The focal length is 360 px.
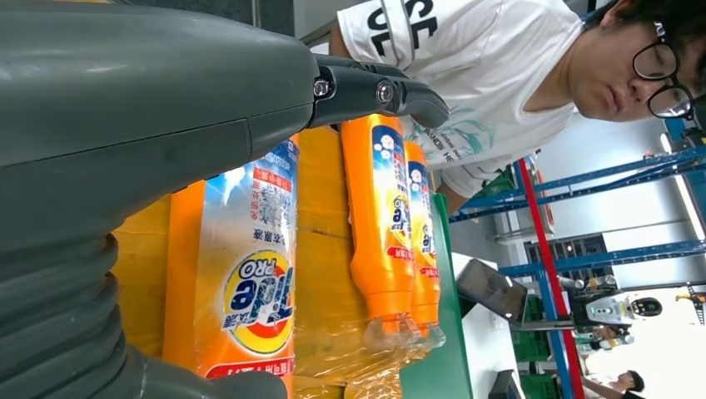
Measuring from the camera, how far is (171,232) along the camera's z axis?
0.787 feet

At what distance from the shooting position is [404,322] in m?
0.404

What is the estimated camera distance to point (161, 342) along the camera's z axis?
22.4 centimetres
